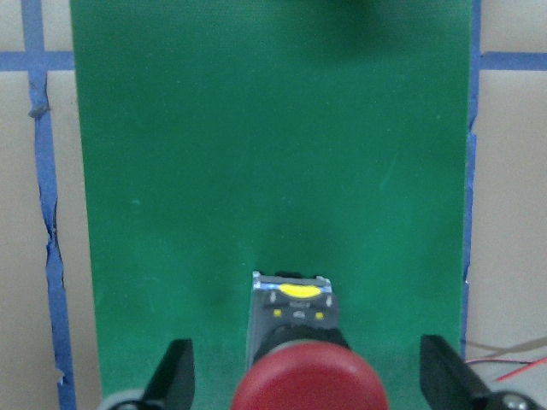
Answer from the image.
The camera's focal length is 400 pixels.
**Question:** How far away does the surface at (199, 238) sit from the point where this was shot?
**Answer:** About 0.155 meters.

**Question:** Work out whether the surface at (327, 156) or the red cap at (306, 382) is the more distant one.
**Answer:** The surface at (327, 156).

**Question:** Tell me if the surface at (70, 43) is beyond 0.08 meters from the camera. Reply YES or NO.
**Answer:** YES.

**Question:** Depth to the surface at (309, 282), please.
**Answer:** About 0.160 meters.

